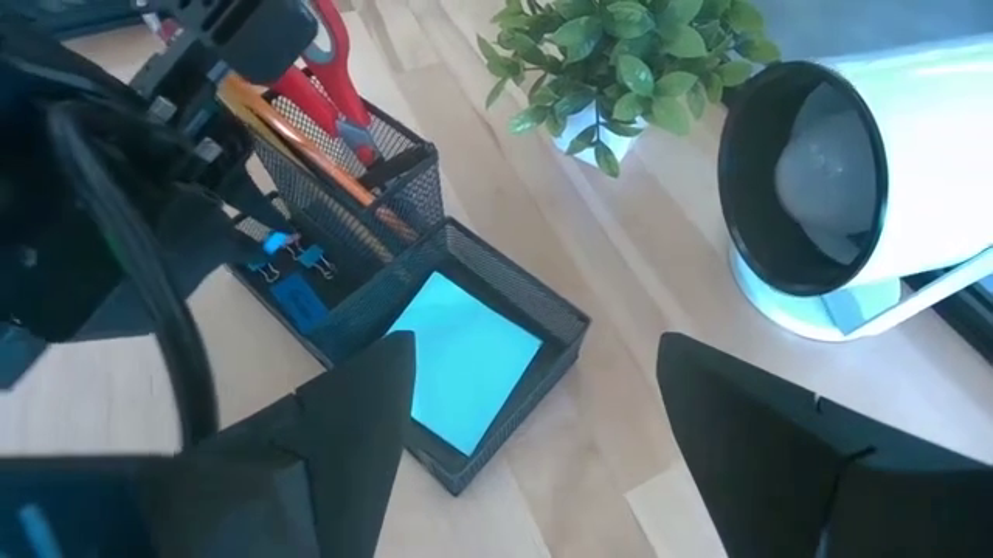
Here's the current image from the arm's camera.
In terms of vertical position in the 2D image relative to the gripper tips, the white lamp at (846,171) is further up.
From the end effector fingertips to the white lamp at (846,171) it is 20.2 cm.
